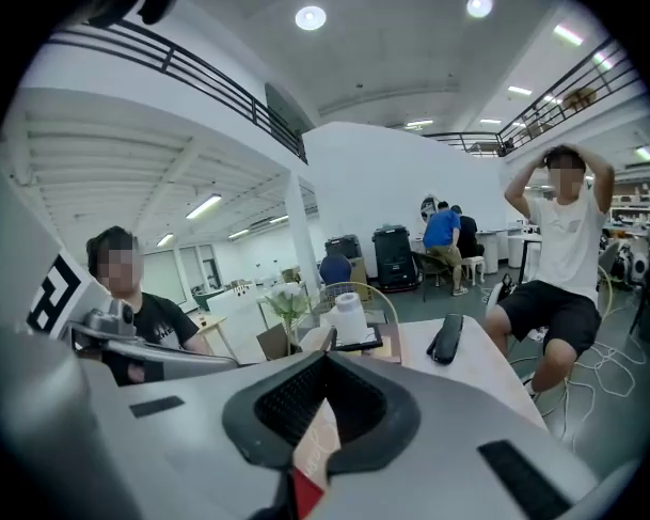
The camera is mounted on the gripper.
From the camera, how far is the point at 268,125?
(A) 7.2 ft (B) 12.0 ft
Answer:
A
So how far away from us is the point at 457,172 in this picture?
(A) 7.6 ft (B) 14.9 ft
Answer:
A
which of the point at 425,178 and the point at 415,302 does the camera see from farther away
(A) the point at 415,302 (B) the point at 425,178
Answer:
B
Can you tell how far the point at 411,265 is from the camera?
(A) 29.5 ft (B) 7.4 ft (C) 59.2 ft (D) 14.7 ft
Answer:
B
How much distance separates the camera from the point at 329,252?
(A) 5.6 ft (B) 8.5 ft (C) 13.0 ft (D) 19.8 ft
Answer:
B
